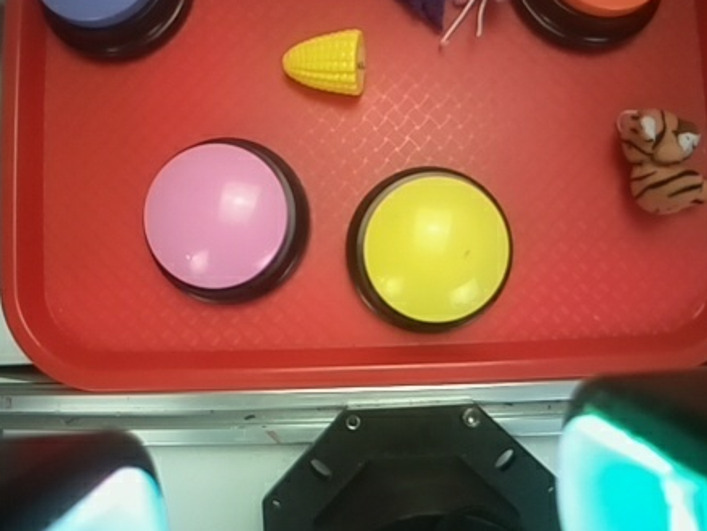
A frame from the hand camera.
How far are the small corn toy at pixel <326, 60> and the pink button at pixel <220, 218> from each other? Roughly 9.4 centimetres.
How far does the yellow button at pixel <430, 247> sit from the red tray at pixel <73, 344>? Roughly 19.6 centimetres.
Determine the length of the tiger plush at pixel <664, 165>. Roughly 5.2 centimetres.
